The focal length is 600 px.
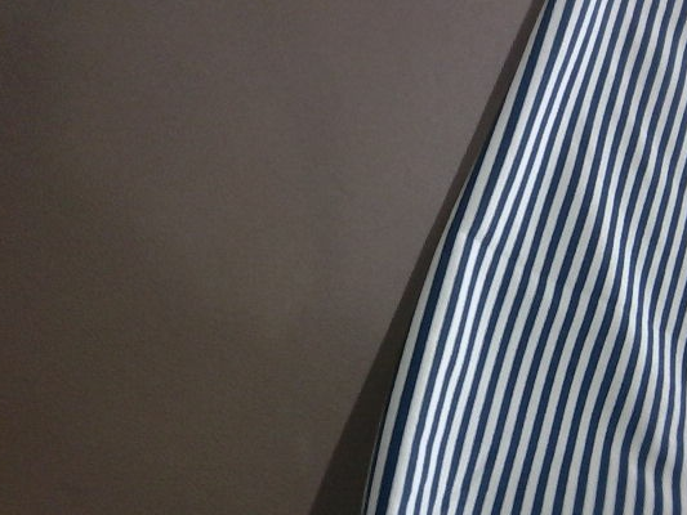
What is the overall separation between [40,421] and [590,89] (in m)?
0.20

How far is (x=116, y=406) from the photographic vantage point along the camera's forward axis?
157 millimetres

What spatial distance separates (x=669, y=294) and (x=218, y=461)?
163 millimetres

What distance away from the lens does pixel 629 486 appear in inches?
7.64

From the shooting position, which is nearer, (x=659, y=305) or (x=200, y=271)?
(x=200, y=271)

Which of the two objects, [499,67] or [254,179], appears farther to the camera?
[499,67]

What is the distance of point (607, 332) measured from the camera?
0.20 meters

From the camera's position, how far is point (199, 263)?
168 millimetres

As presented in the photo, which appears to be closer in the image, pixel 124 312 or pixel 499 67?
pixel 124 312

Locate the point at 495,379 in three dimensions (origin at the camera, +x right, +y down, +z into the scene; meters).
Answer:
(0.047, 0.038, 0.184)

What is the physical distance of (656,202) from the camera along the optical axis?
211mm

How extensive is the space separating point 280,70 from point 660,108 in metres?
0.14

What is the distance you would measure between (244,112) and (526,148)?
0.305 ft

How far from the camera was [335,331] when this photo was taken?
175 millimetres

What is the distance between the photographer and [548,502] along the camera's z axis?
7.28 inches

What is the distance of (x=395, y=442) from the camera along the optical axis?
0.17 m

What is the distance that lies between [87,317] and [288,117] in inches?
3.10

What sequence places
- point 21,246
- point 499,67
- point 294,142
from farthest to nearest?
point 499,67, point 294,142, point 21,246

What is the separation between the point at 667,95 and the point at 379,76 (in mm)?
112

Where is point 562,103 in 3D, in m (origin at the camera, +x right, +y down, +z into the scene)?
(0.076, -0.053, 0.204)

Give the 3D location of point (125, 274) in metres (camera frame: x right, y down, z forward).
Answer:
(-0.057, 0.005, 0.161)

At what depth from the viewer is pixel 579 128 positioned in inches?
8.05

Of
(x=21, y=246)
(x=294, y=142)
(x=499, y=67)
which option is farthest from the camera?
(x=499, y=67)
